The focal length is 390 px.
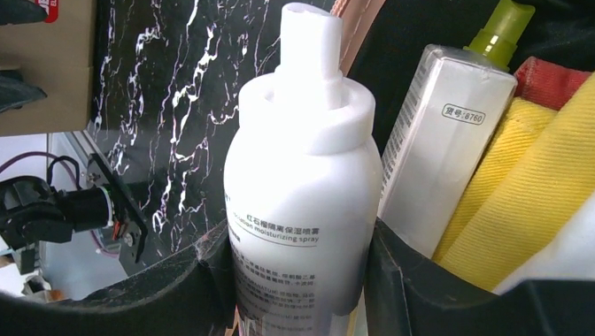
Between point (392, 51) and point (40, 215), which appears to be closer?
point (392, 51)

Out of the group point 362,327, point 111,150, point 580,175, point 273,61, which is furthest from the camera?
point 111,150

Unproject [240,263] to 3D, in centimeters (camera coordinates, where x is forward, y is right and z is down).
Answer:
(11.0, -1.6, 2.7)

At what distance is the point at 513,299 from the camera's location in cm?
3.7

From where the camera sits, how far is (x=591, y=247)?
9.3cm

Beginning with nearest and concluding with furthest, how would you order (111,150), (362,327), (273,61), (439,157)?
(439,157)
(362,327)
(273,61)
(111,150)

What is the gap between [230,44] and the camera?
36.5 centimetres

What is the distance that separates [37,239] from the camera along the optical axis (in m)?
0.51

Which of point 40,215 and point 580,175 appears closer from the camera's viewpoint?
point 580,175

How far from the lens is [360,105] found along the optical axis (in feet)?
0.30

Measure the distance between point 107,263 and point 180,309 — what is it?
675mm

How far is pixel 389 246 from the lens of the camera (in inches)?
4.10

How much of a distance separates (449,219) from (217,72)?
0.30 meters

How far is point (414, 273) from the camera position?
3.31 inches

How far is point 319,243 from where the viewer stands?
0.10 metres

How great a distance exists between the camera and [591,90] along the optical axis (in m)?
0.10

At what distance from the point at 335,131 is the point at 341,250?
33 millimetres

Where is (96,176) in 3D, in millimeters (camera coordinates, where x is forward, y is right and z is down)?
(635, -322, 14)

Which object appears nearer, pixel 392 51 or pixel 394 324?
pixel 394 324

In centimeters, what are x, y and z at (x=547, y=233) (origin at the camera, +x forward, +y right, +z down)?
(11.1, 7.7, 2.0)

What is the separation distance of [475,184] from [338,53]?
0.243 feet

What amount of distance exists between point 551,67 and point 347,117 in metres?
0.10

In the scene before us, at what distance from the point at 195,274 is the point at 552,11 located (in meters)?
0.18
